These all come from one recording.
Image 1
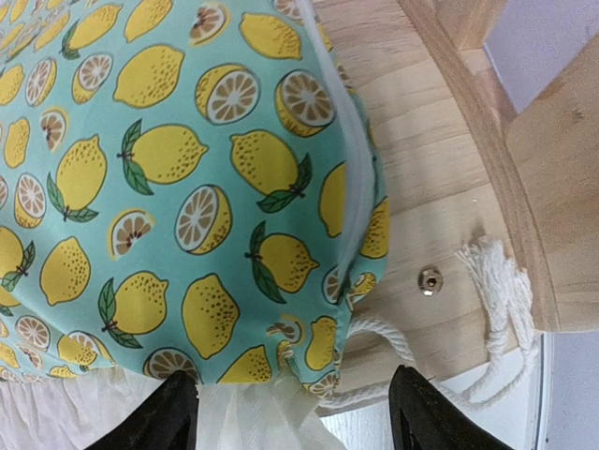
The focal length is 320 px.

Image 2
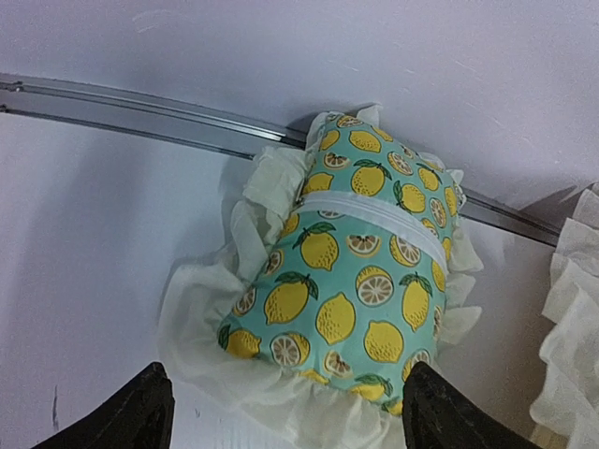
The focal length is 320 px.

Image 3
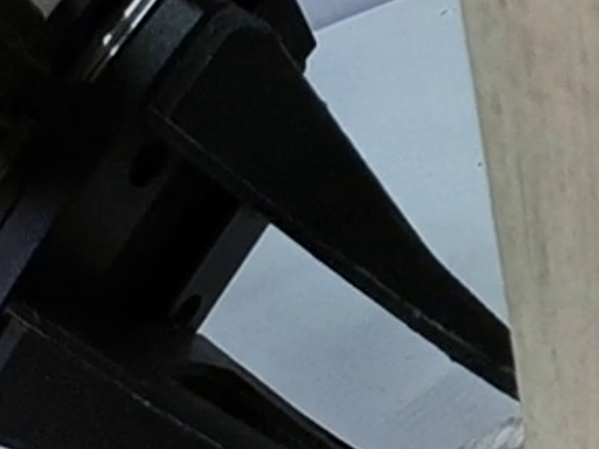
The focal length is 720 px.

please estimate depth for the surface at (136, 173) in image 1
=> 3.8 inches
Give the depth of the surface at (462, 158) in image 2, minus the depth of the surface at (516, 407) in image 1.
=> 3.8 inches
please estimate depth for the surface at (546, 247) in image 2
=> 14.2 inches
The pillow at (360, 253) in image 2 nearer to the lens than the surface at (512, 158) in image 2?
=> Yes
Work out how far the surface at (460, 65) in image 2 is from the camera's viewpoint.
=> 8.0 inches
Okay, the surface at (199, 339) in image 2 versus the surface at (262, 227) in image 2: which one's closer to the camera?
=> The surface at (199, 339) in image 2
